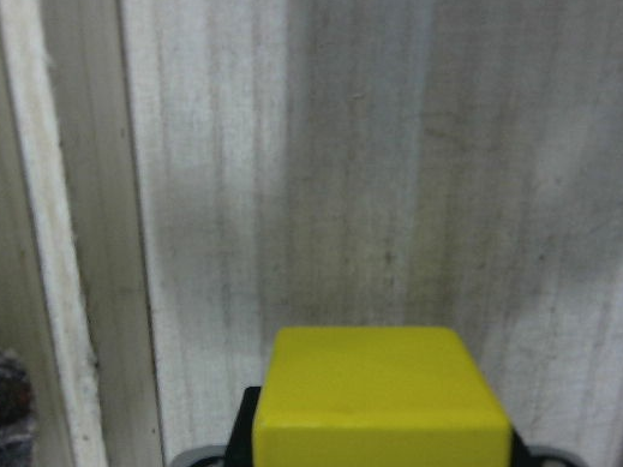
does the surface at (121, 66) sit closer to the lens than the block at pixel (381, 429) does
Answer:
Nope
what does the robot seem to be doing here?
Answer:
It seems to be holding or gripping a block above a wooden surface.
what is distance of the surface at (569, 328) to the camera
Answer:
16.8 centimetres
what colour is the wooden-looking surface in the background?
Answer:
greyish beige
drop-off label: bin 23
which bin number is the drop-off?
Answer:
bin 23
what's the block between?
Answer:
the dark gripper fingers
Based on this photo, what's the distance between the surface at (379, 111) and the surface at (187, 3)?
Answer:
5.3 centimetres
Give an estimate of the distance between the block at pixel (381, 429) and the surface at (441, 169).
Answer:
7.0 centimetres
